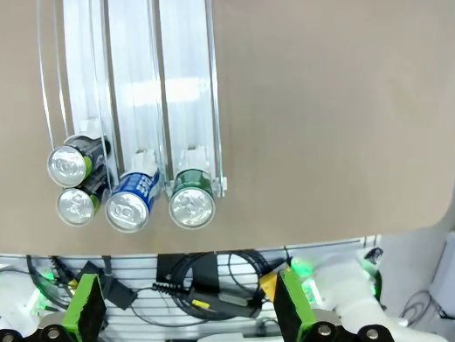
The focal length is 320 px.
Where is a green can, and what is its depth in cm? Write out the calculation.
Position in the image: (192, 202)
Edges: (170, 198), (213, 198)
Size in the image = 213 − 170 = 43 px
Physical size ≈ 4.8 cm
Distance from the camera = focal length × physical size ÷ size in the image = 320 × 4.8 ÷ 43 = 35.7 cm
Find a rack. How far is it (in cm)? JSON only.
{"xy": [124, 27], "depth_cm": 41.8}
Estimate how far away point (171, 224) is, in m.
0.522
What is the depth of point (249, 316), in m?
0.700
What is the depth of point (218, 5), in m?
0.411
